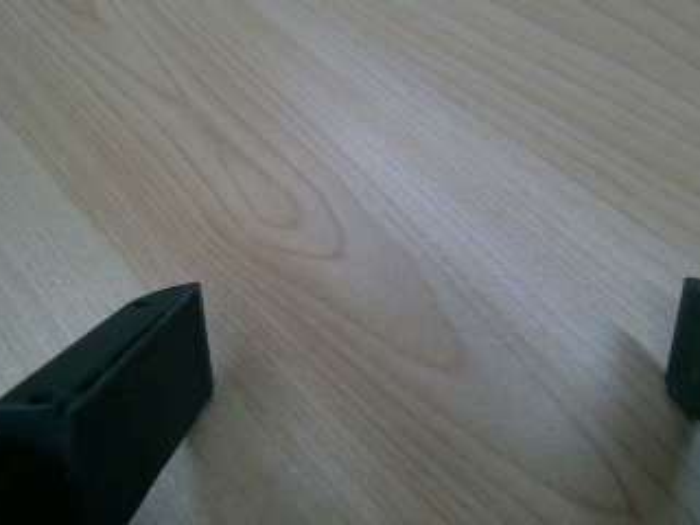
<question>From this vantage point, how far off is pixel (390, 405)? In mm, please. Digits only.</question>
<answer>95</answer>
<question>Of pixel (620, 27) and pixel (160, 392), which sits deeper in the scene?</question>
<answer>pixel (620, 27)</answer>
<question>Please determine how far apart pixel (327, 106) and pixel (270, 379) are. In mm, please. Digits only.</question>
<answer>76</answer>
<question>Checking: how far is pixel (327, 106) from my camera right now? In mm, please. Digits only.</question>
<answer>133</answer>
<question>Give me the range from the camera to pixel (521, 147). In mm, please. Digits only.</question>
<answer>121</answer>
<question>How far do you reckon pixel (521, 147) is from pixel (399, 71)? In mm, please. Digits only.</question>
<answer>43</answer>
